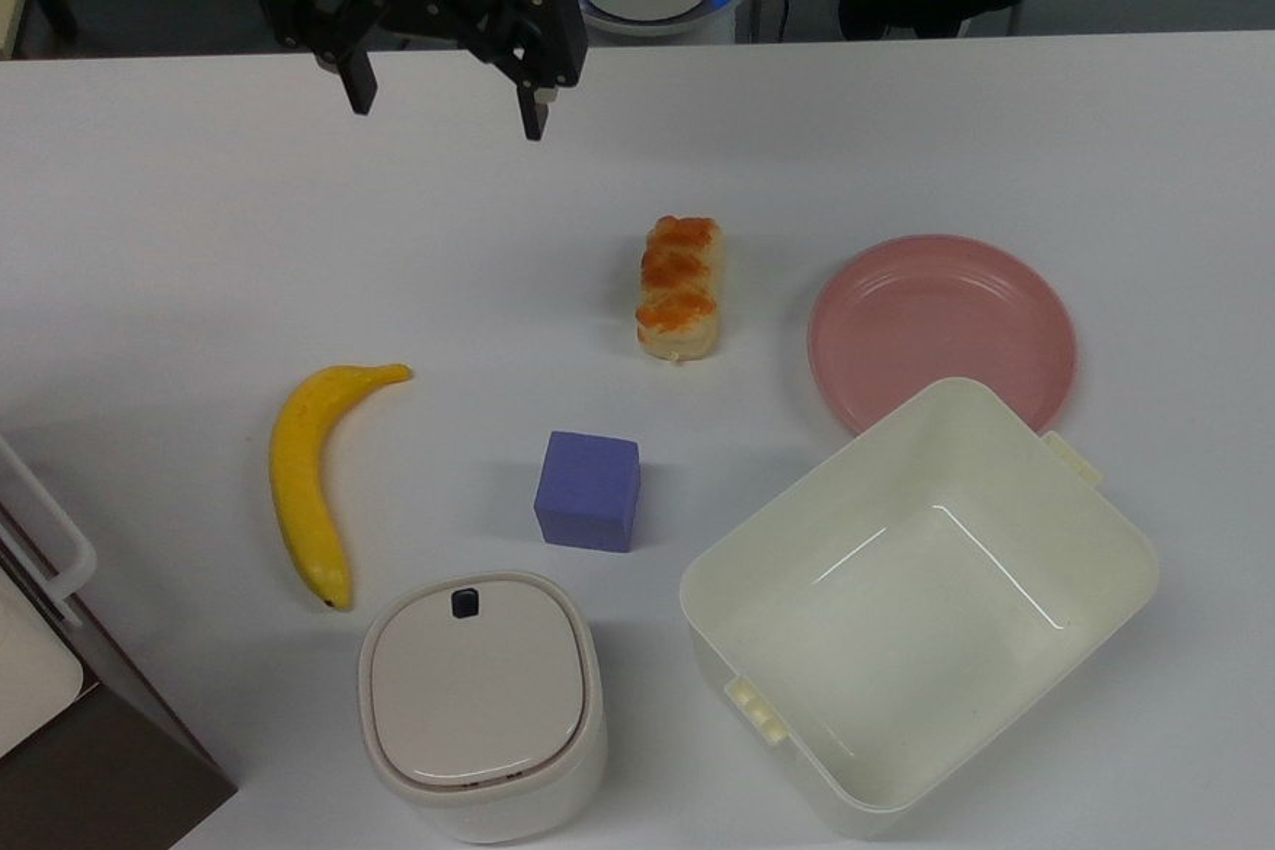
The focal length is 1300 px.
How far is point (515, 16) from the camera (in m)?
0.628
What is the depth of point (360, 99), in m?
0.670
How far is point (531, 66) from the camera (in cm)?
63.1
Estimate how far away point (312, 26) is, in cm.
63.7
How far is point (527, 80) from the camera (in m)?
0.634
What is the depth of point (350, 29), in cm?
61.6
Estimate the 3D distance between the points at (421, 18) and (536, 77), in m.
0.059
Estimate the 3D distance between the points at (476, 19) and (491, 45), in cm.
1.3
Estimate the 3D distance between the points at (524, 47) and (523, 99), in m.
0.025
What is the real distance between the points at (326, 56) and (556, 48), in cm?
12.1
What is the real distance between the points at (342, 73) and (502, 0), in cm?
9.4
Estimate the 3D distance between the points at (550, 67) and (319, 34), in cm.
11.8
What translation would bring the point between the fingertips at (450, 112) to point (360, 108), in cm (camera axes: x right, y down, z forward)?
-4.5, 0.0, -0.8
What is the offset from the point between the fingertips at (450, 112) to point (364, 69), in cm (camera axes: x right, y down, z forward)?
-4.1, -1.8, -1.3
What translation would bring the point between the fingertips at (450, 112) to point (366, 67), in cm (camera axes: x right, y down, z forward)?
-4.1, -2.0, -1.0
